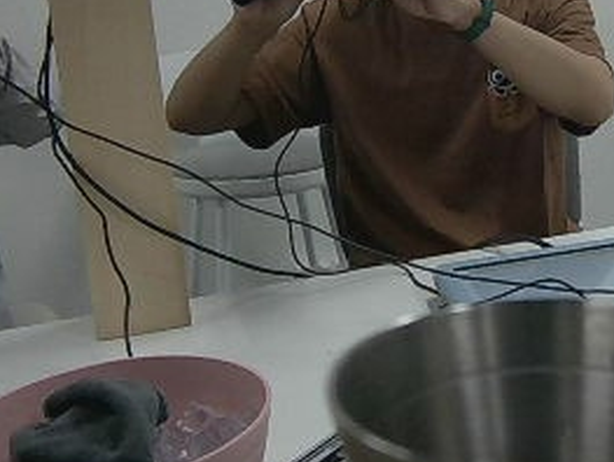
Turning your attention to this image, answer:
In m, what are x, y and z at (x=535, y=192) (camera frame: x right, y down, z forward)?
(0.339, -0.056, 1.591)

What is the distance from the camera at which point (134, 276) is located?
111.8cm

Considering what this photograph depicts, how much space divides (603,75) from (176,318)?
664mm

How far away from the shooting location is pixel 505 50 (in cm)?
135.4

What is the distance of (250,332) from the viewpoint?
43.71 inches

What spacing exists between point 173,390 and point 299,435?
131 mm

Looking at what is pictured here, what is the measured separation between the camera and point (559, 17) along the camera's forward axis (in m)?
1.52

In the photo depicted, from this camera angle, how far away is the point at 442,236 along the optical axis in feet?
5.22

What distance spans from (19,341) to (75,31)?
1.049ft

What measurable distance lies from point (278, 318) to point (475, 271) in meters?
0.21

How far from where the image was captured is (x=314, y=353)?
1.03 meters

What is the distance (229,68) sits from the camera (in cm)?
140.2

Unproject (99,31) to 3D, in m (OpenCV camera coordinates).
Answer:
(-0.196, -0.191, 1.064)

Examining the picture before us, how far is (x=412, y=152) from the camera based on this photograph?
5.231 ft

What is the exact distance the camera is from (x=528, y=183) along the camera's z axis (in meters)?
1.59

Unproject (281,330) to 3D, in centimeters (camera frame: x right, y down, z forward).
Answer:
(-2.4, 9.8, 110.7)
